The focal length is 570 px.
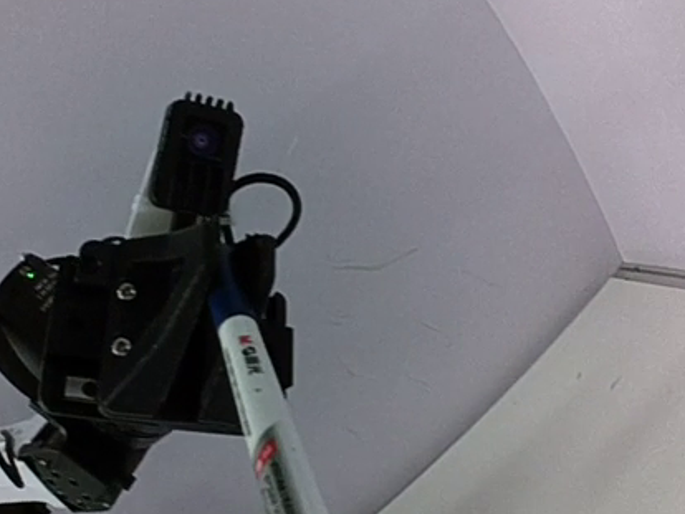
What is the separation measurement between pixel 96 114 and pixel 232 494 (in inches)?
19.36

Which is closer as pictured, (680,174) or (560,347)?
(680,174)

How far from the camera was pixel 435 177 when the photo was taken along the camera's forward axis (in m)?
0.753

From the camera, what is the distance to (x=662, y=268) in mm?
799

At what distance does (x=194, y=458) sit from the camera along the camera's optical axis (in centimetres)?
64.7

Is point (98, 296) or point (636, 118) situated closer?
point (98, 296)

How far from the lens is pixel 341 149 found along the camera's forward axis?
70.1 cm

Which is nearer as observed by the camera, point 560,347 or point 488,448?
point 488,448

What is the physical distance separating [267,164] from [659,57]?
0.501 m

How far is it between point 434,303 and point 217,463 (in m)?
0.352

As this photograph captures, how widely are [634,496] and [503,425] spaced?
243mm

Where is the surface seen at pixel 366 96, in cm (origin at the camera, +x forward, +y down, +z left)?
(70.9, -20.4, -3.2)

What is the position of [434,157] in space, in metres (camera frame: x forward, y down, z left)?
(0.750, -0.133, -0.123)

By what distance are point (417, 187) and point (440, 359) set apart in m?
0.235

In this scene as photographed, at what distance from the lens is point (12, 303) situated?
0.257 m

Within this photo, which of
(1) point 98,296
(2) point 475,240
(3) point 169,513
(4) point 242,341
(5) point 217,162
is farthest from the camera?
(2) point 475,240

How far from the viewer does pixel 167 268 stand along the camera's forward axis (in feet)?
0.625

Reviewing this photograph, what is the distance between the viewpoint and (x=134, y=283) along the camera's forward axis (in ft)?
0.639

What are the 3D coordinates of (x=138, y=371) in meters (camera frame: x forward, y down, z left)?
(0.172, 0.036, 0.065)

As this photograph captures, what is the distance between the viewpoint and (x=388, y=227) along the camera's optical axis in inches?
28.70

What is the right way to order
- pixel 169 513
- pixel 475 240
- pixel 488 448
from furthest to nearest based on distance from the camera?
pixel 475 240, pixel 488 448, pixel 169 513

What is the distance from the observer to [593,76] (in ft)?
2.340

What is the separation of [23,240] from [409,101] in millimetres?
507
